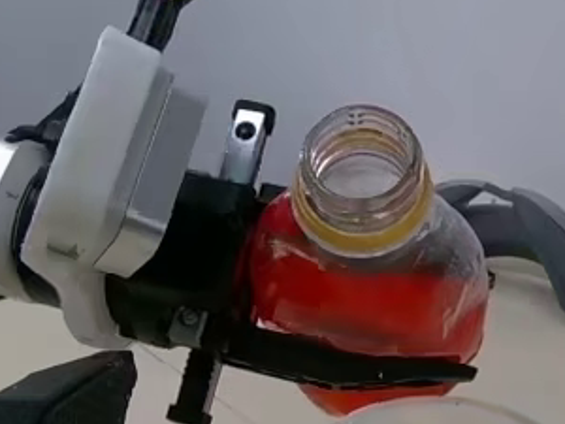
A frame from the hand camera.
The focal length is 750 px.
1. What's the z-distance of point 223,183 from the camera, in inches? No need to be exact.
8 in.
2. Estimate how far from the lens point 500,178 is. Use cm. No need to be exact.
70 cm.
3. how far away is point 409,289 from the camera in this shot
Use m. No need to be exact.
0.20 m.
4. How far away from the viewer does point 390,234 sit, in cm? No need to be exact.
18 cm.
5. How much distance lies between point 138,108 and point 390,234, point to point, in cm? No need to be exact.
7 cm.
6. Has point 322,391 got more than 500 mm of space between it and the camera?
Nope.
